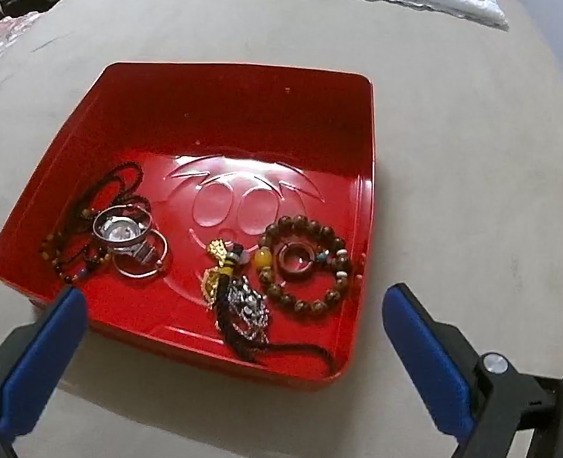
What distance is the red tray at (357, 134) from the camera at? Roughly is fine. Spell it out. Thirty centimetres.
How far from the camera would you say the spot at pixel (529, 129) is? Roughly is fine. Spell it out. Thirty-four centimetres.
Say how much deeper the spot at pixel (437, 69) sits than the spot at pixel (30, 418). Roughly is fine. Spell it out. Thirty-two centimetres.
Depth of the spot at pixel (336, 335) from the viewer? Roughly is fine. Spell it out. Twenty-four centimetres.
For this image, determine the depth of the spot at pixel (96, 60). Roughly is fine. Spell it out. Forty centimetres.
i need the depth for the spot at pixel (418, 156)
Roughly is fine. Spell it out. Thirty-one centimetres.
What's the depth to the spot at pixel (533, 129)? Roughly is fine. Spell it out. Thirty-four centimetres.
